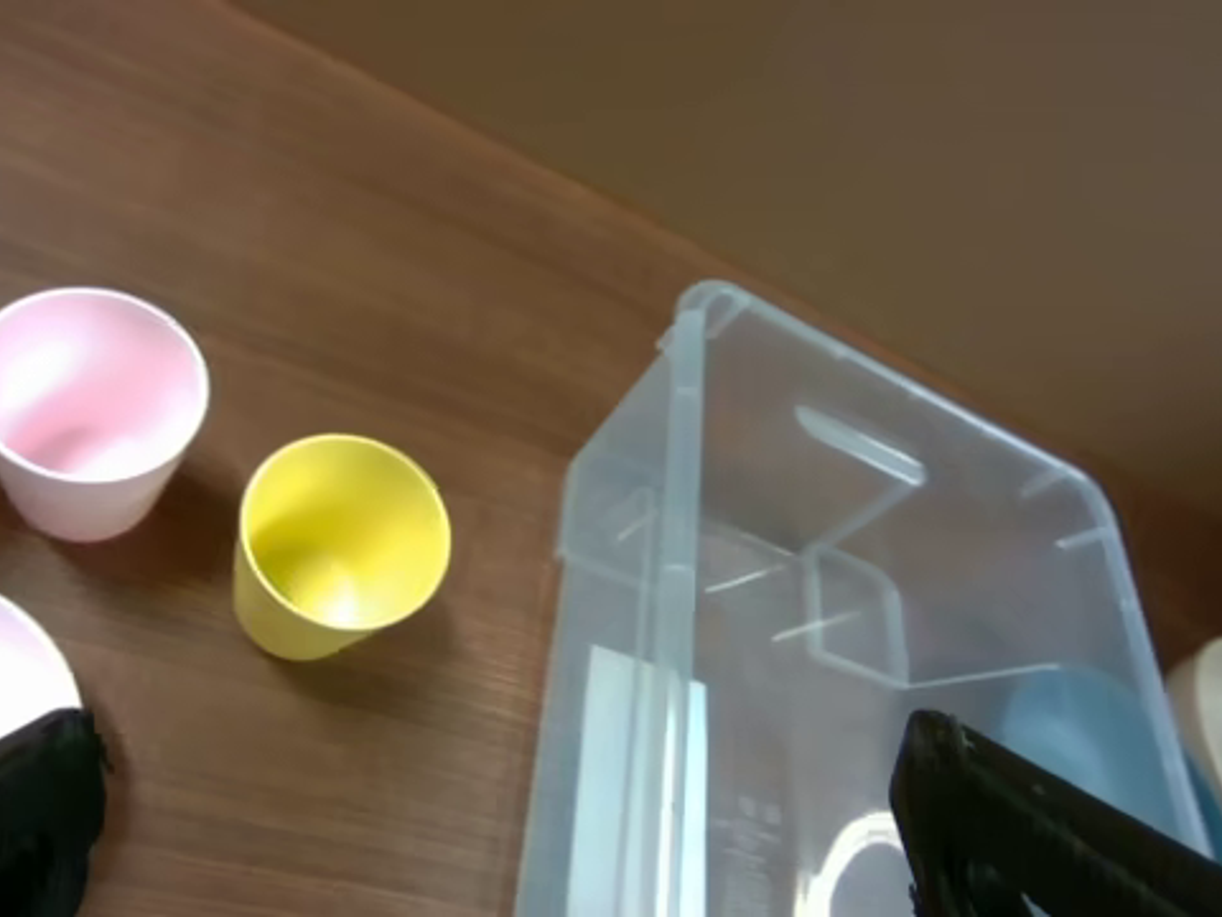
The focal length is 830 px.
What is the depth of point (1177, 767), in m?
0.365
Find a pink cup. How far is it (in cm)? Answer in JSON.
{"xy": [85, 368], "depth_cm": 32.2}
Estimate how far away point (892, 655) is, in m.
0.501
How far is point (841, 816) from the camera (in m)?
0.432
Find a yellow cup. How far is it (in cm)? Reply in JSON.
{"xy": [344, 523], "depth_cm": 35.5}
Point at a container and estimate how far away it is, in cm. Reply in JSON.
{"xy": [843, 561], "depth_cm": 51.0}
